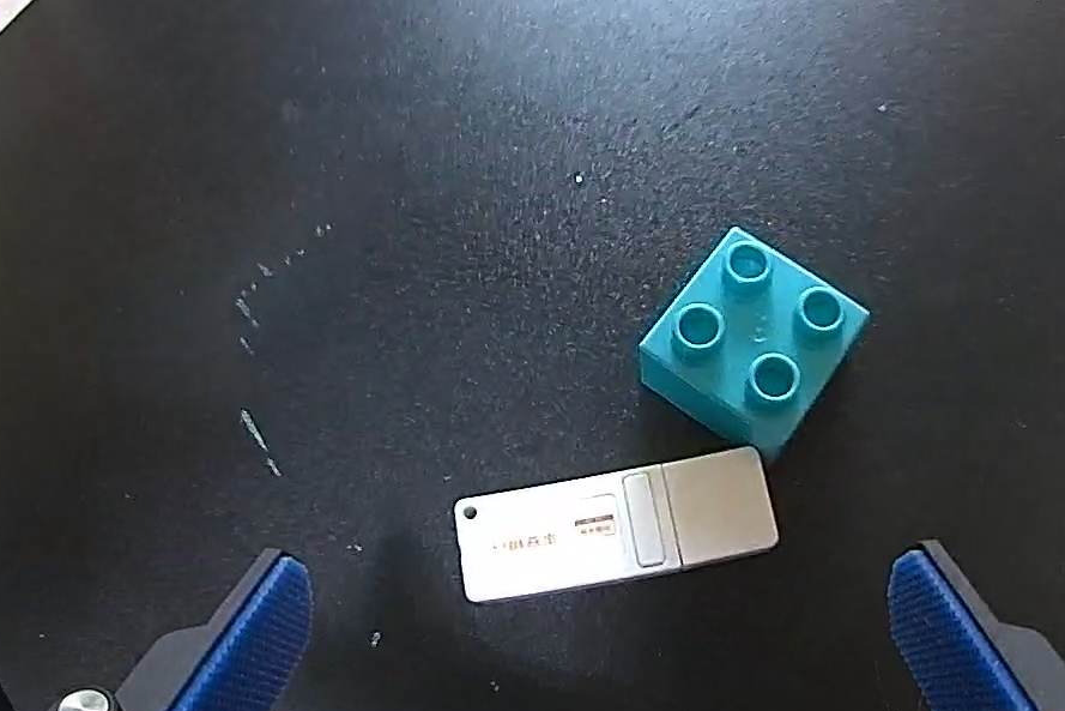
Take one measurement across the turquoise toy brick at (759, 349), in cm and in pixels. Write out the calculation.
Actual size ≈ 3.0 cm
Edges: (678, 295), (821, 390)
Size in the image = √((821 - 678)² + (390 - 295)²) = 172 px
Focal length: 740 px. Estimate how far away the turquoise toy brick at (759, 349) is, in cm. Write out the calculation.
Distance from the camera = focal length · actual size / size in the image = 740 · 3.0 / 172 = 12.9 cm
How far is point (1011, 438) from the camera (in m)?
0.136
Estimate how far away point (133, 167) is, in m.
0.186
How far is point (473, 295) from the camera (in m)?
0.158
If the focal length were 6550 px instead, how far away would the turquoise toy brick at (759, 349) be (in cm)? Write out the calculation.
Distance from the camera = focal length · actual size / size in the image = 6550 · 3.0 / 172 = 114.2 cm
